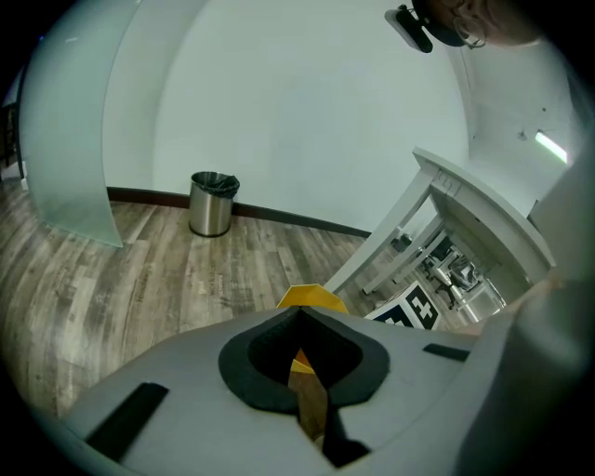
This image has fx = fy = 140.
When the surface at (x=227, y=142) and the surface at (x=393, y=257) are compared by distance to the camera, the closer is the surface at (x=227, y=142).
The distance between the lens and the steel waste bin near (x=213, y=203) is 59.9 cm.
The image puts the surface at (x=219, y=124) at a depth of 55.7 cm.
Checking the surface at (x=345, y=171) against the surface at (x=253, y=257), the one with less depth is the surface at (x=253, y=257).
